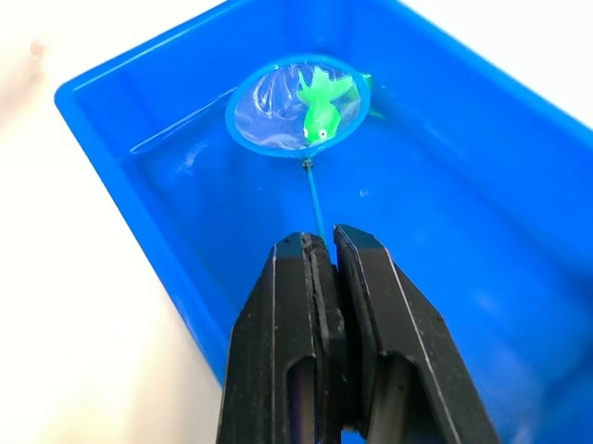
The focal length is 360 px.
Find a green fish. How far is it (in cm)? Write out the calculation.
Pixel: (321, 119)
Edge pixels: (307, 141), (327, 73)
Span in pixels = √((327 - 307)² + (141 - 73)²) = 71 px
True span ≈ 3.7 cm
Distance from the camera = focal length · true span / span in pixels = 360 · 3.7 / 71 = 18.8 cm
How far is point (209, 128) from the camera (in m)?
0.236
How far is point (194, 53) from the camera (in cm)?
21.2
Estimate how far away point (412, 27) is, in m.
0.192
